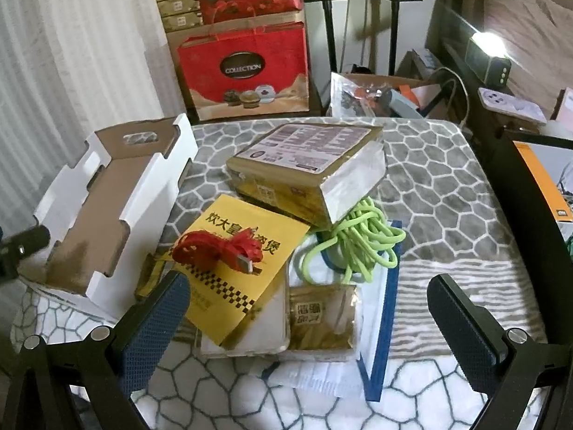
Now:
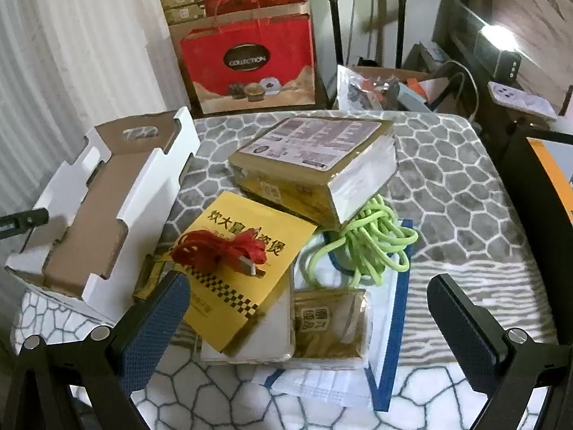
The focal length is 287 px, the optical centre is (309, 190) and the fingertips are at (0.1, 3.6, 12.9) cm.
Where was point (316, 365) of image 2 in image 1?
[311, 357]
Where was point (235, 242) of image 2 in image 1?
[233, 241]
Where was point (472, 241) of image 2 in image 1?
[460, 241]
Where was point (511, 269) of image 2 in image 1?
[499, 267]
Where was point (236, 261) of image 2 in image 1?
[234, 259]
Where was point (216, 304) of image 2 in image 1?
[215, 300]
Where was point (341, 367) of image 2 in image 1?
[334, 358]
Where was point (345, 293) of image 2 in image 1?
[337, 288]
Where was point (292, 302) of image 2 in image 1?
[287, 297]
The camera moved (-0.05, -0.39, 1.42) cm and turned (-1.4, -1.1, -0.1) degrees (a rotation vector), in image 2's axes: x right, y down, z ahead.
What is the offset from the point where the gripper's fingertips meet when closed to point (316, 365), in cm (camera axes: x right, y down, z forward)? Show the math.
Match in image 1: (311, 357)
Lens distortion: too large to triangulate
Estimated depth ≈ 16.3 cm
Right of the camera ≈ 0.5 cm
Down from the camera ≈ 11.5 cm
Offset = (right, down, depth) - fingertips = (0.5, 11.5, 16.3) - (0.1, 3.6, 12.9) = (0.4, 7.9, 3.4) cm
Between the fingers? no
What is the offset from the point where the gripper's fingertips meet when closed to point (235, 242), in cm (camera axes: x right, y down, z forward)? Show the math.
Match in image 1: (233, 241)
Lens distortion: small
Corrected for the turn = (233, 241) rotated by (1.4, 1.1, 0.1) degrees = (239, 233)
Parallax in y = 233 - 242 = -9 px, too small to triangulate
Estimated depth ≈ 21.6 cm
Right of the camera ≈ -5.8 cm
Down from the camera ≈ 4.1 cm
Offset = (right, down, depth) - fingertips = (-5.8, 4.1, 21.6) - (0.1, 3.6, 12.9) = (-5.9, 0.5, 8.7) cm
Between the fingers? no
